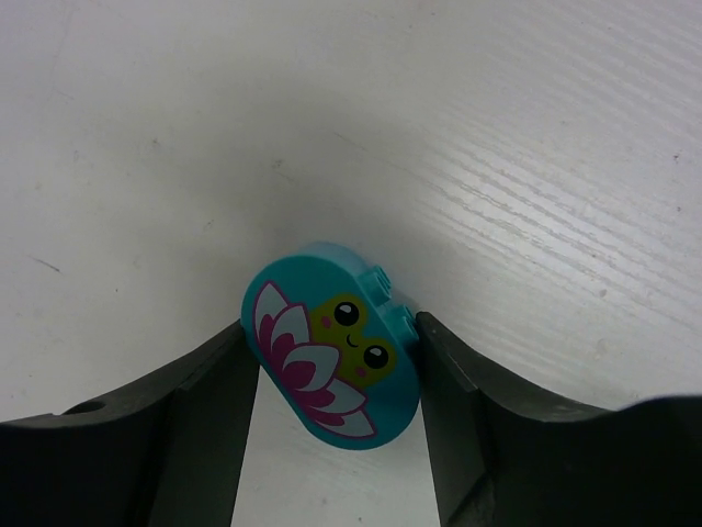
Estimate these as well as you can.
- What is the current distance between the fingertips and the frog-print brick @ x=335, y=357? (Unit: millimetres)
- 25 millimetres
